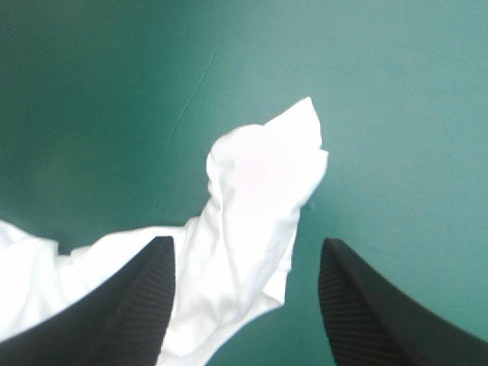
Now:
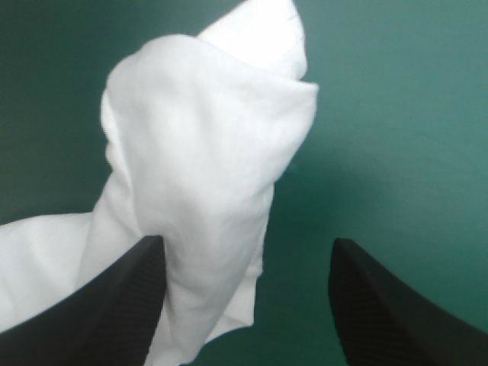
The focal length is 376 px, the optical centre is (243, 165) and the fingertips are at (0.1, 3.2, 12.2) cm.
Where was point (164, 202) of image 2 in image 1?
[239, 214]
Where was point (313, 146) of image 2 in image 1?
[325, 192]
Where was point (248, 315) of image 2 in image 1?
[281, 297]
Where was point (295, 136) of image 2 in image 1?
[314, 179]
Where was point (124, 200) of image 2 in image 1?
[216, 213]
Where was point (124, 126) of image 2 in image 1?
[220, 173]
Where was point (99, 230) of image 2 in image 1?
[199, 230]
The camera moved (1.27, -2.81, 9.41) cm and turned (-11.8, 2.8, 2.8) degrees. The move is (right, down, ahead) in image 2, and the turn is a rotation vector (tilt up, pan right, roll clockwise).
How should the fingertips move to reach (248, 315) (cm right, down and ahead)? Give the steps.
In image 1: (281, 297)
Lens distortion: small
Corrected for the turn = (281, 297) rotated by (11.8, -2.8, -2.8) degrees = (265, 213)
Parallax in y = 213 − 315 = -102 px
Pixels from centre = 213 − 165 = 48 px
Depth = (focal length × move down − pixels from centre × move ahead) ÷ parallax = (376 × (-2.81) − 48 × 9.41) ÷ (-102) = (-1056.56 − 451.68) ÷ (-102) = -1508.24 ÷ (-102) = 14.8 cm
Right of the camera = (x − centre x) × depth ÷ focal length = (248 − 243) × 14.8 ÷ 376 = 0.2 cm
Down from the camera = (y − centre y) × depth ÷ focal length = (315 − 165) × 14.8 ÷ 376 = 5.9 cm
From the fingertips = (right, down, depth) − fingertips = (0.2, 5.9, 14.8) − (0.1, 3.2, 12.2) = (0.1, 2.7, 2.6) cm
Between the fingers? no
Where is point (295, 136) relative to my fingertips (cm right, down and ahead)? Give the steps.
In image 1: (314, 179)
Lens distortion: small
Corrected for the turn = (314, 179) rotated by (11.8, -2.8, -2.8) degrees = (295, 98)
Parallax in y = 98 − 136 = -38 px
Pixels from centre = 98 − 165 = -67 px
Depth = (focal length × move down − pixels from centre × move ahead) ÷ parallax = (376 × (-2.81) − (-67) × 9.41) ÷ (-38) = (-1056.56 − (-630.47)) ÷ (-38) = -426.09 ÷ (-38) = 11.2 cm
Right of the camera = (x − centre x) × depth ÷ focal length = (295 − 243) × 11.2 ÷ 376 = 1.5 cm
Down from the camera = (y − centre y) × depth ÷ focal length = (136 − 165) × 11.2 ÷ 376 = -0.9 cm
From the fingertips = (right, down, depth) − fingertips = (1.5, -0.9, 11.2) − (0.1, 3.2, 12.2) = (1.4, -4.1, -1.0) cm
Between the fingers? no
